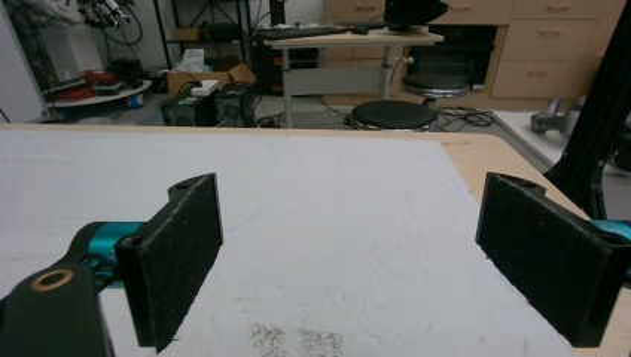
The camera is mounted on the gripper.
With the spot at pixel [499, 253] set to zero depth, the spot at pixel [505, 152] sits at thirty-three centimetres.
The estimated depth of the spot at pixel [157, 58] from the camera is three hundred two centimetres.
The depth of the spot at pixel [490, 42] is two hundred thirty-nine centimetres.
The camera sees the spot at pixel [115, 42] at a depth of two hundred ninety-three centimetres.
